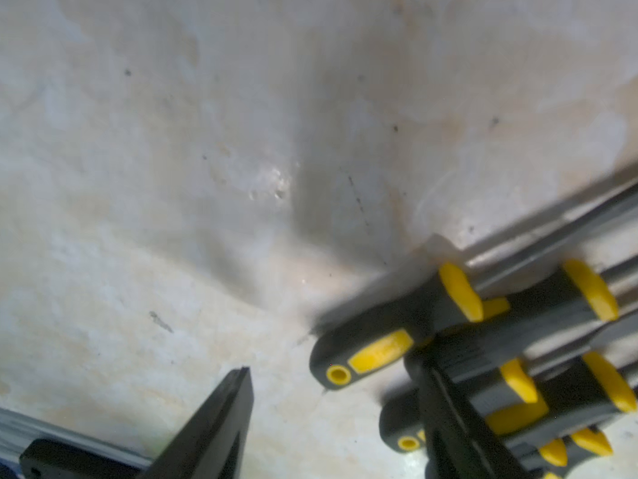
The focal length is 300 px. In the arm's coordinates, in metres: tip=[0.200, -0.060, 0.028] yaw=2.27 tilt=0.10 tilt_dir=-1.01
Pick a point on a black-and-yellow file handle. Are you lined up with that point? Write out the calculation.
Black-and-yellow file handle: at (371, 341)
Spot straight below the gripper: (346, 353)
Offset right in the picture ~ 0.008 m
Offset up in the picture ~ 0.006 m
Picture right, in the arm's axes = (cos(yaw), sin(yaw)) = (cos(2.27), sin(2.27)) = (-0.644, 0.765)
Picture up, in the arm's axes = (-sin(yaw), cos(yaw)) = (-0.765, -0.644)
Move = offset right * picture right + offset up * picture up = 0.008 * (-0.644, 0.765) + 0.006 * (-0.765, -0.644) = (-0.010, 0.002) m
Goal = tip + move = (0.200, -0.060) + (-0.010, 0.002) = (0.190, -0.058) m
Distance to move = sqrt((-0.010)**2 + 0.002**2) = 0.010 m
Lined up (within 0.02 m)? 0.010 < 0.02, so yes
